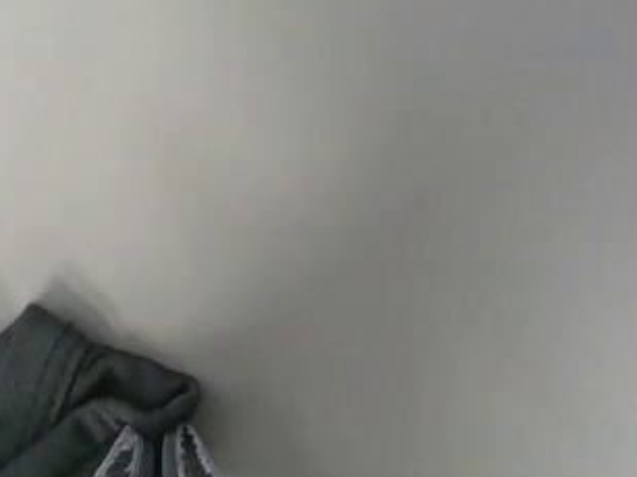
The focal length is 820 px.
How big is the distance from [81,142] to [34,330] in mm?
37

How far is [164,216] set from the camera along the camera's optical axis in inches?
5.84

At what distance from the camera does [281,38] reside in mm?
138

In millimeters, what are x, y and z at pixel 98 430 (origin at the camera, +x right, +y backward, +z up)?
(-41, -147, -36)

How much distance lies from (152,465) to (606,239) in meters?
0.074

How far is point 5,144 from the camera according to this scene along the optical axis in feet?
0.519

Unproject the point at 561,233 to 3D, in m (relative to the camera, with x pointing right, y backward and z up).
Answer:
(0.035, -0.127, 0.000)

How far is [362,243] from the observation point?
13.7cm

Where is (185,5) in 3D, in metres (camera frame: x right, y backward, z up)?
(-0.023, -0.143, 0.040)

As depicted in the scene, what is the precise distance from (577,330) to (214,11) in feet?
0.255

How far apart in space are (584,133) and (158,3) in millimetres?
73

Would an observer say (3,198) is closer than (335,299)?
No

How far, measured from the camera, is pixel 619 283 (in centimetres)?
12.5

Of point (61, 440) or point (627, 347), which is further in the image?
point (61, 440)

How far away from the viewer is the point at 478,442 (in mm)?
133

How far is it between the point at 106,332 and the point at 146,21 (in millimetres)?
58

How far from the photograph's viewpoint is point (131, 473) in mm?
110

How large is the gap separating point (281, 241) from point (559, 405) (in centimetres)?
5.1

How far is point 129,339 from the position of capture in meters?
0.153

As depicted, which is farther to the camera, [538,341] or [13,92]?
[13,92]

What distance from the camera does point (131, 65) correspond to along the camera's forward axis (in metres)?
0.148
